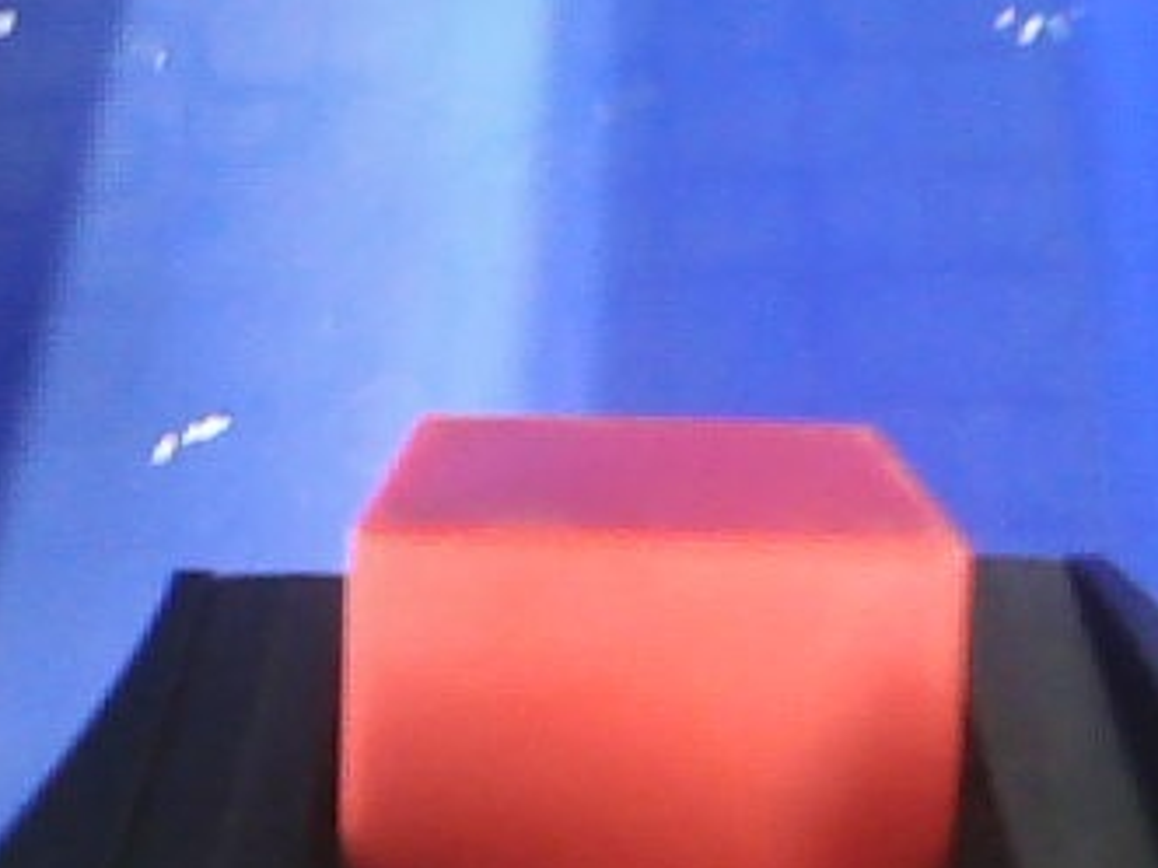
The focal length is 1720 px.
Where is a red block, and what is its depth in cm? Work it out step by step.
Location: (655, 708)
Edges: (345, 759), (957, 776)
Span in the image = sqrt((957 - 345)^2 + (776 - 759)^2) = 612 px
True span: about 3.3 cm
Distance = focal length * true span / span in the image = 1720 * 3.3 / 612 = 9.3 cm
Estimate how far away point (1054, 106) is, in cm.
41.2
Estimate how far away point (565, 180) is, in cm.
42.0
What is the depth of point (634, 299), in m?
0.400
